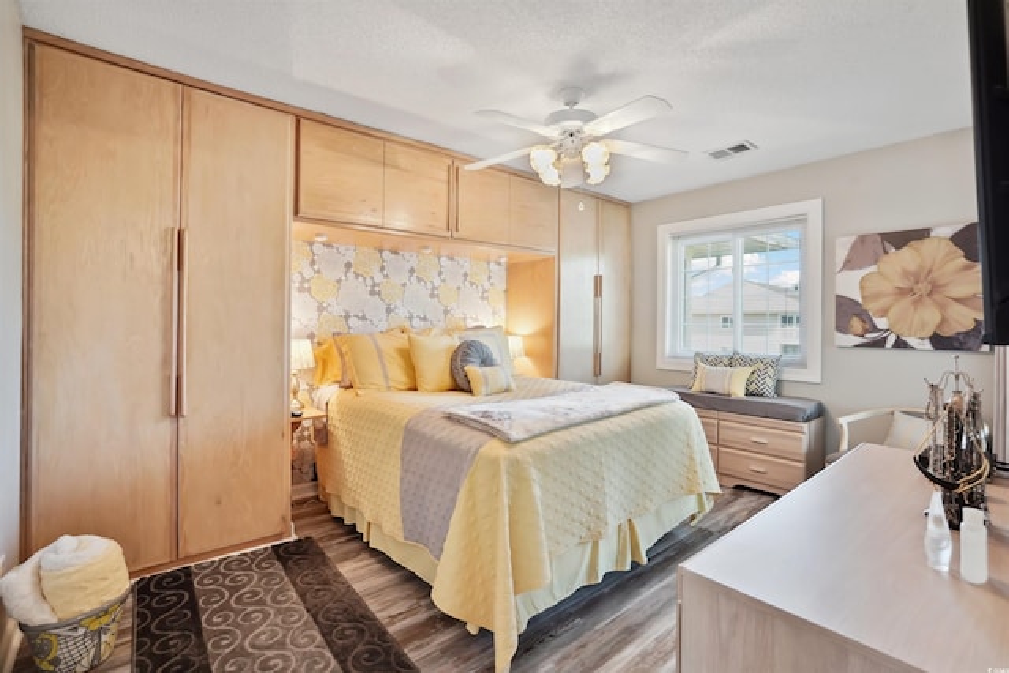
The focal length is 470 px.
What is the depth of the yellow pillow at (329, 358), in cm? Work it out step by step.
Endpoints: (328, 336), (327, 385)
Actual span ≈ 32.9 cm
Apparent span = √((328 − 327)² + (385 − 336)²) = 49 px
Depth = focal length × actual span ÷ apparent span = 470 × 32.9 ÷ 49 = 315.6 cm
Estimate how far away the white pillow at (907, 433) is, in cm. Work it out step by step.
Endpoints: (914, 412), (902, 449)
Actual span ≈ 24.8 cm
Apparent span = √((914 − 902)² + (449 − 412)²) = 39 px
Depth = focal length × actual span ÷ apparent span = 470 × 24.8 ÷ 39 = 298.9 cm
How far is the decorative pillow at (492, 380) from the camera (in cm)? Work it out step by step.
Endpoints: (468, 382), (513, 379)
Actual span ≈ 28.9 cm
Apparent span = √((513 − 468)² + (382 − 379)²) = 45 px
Depth = focal length × actual span ÷ apparent span = 470 × 28.9 ÷ 45 = 301.8 cm
